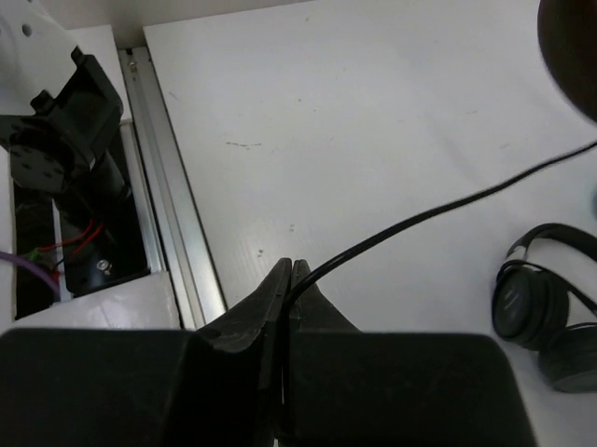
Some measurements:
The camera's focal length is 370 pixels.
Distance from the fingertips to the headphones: twenty-three centimetres.
